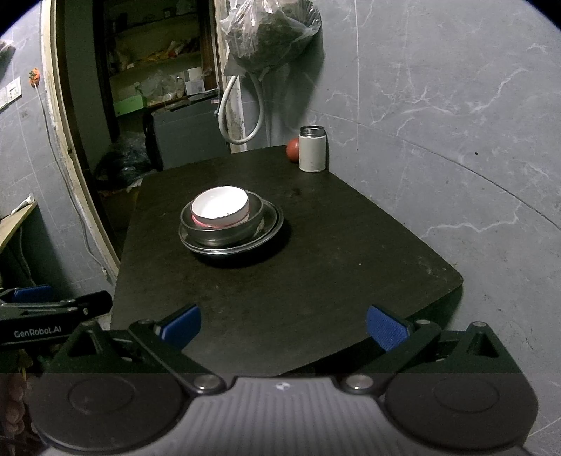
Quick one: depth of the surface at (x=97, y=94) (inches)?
~55.8 in

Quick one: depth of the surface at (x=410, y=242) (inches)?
~15.1 in

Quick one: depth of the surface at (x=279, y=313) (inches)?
~11.6 in

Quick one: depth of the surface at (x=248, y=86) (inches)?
~34.6 in

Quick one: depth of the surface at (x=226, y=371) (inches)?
~9.2 in

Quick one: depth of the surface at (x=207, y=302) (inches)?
~12.3 in

